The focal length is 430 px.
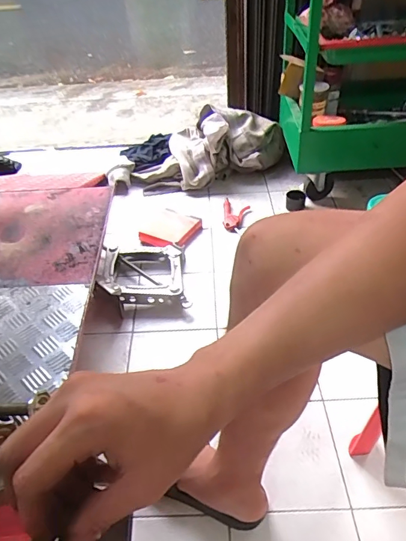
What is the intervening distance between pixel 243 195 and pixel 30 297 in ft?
2.581

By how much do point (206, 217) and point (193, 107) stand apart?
97.3cm

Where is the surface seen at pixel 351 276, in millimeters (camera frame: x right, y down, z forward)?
(102, 4, 298)

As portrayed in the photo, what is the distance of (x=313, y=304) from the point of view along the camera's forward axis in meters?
0.292

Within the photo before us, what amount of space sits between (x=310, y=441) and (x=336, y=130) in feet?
2.704

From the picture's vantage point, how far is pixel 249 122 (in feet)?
4.796

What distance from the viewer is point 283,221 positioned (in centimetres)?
41.0

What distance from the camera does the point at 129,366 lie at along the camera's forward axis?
0.930 m

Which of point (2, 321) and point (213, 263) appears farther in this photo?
point (213, 263)

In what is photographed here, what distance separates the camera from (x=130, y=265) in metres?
1.131

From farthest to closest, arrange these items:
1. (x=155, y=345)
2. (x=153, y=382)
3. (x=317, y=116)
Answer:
(x=317, y=116), (x=155, y=345), (x=153, y=382)

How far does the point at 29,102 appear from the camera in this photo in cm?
200.9

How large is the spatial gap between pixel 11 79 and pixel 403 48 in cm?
210.7

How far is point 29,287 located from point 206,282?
1.405 ft

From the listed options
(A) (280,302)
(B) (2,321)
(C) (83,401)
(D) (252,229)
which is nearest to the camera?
(C) (83,401)

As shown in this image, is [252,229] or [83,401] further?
[252,229]

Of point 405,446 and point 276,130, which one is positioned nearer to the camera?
point 405,446

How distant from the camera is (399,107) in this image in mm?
1371

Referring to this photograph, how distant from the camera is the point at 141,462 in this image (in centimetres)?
23.5

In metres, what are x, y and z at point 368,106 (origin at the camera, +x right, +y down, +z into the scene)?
(0.527, -0.522, 1.378)

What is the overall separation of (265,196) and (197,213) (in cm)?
24.2

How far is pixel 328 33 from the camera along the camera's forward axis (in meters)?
1.187

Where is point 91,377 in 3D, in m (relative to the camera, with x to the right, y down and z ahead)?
(-0.062, 0.060, 0.243)
